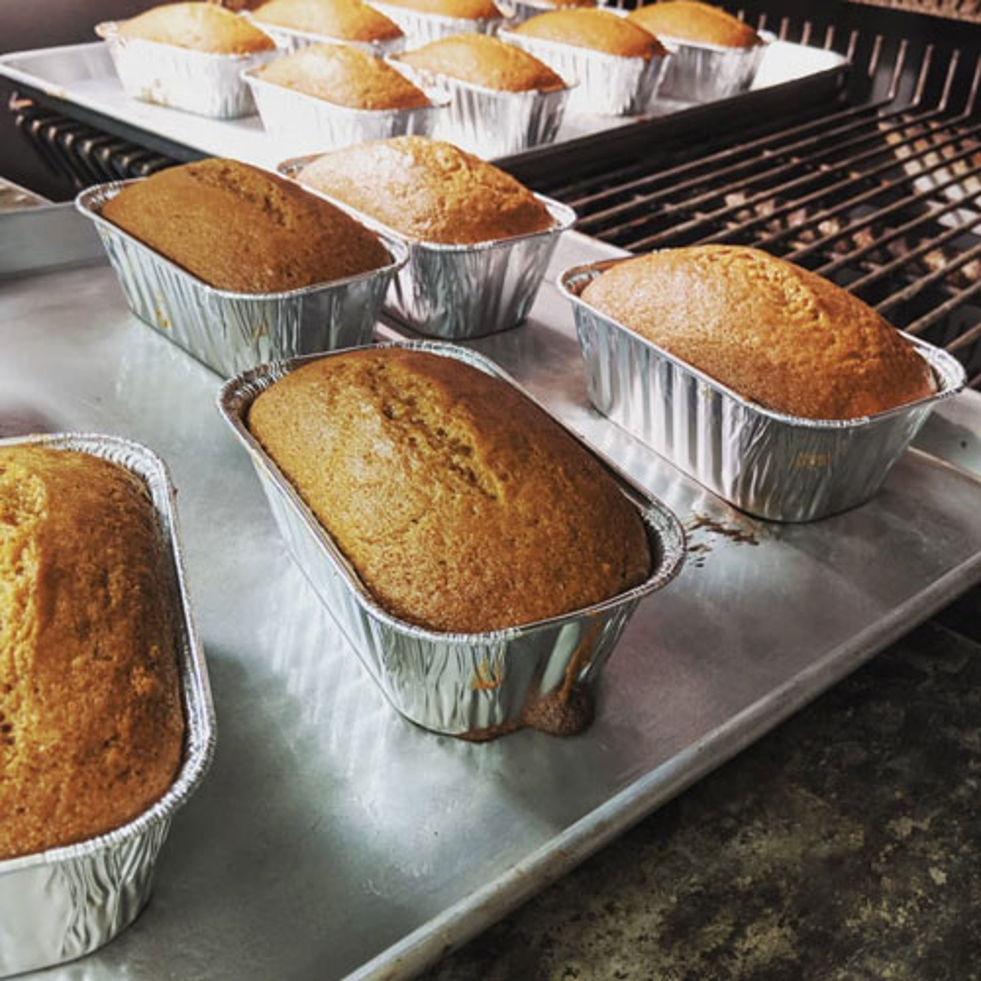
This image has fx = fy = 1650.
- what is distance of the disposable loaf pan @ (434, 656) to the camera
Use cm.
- The depth is 43.0 centimeters.
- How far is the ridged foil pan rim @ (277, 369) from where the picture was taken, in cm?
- Approximately 53.7 centimeters.
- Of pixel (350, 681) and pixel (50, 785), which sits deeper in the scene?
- Pixel (350, 681) is more distant.
